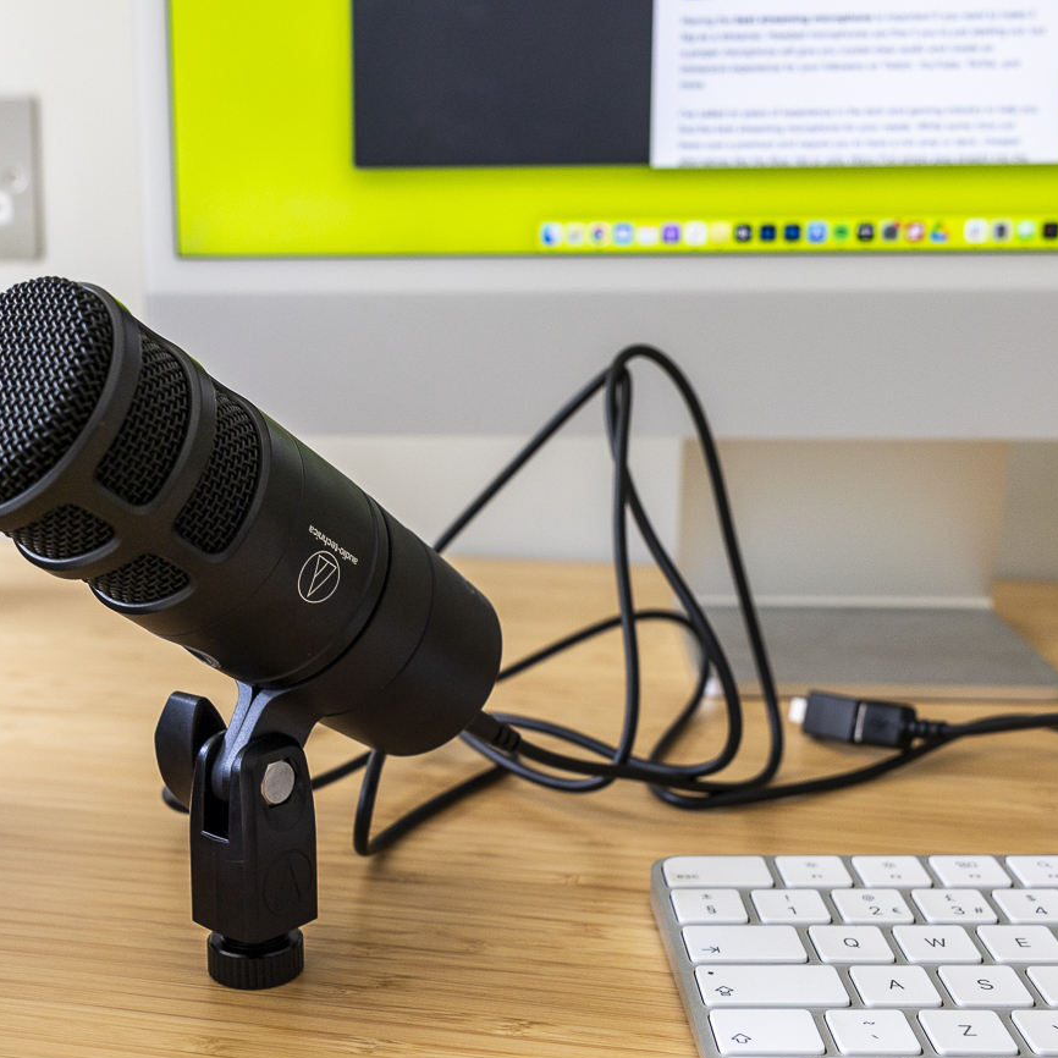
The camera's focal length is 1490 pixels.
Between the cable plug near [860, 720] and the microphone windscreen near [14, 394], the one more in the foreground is the microphone windscreen.
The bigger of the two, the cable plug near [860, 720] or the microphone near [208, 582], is the microphone.
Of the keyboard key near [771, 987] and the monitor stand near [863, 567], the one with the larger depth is the monitor stand.
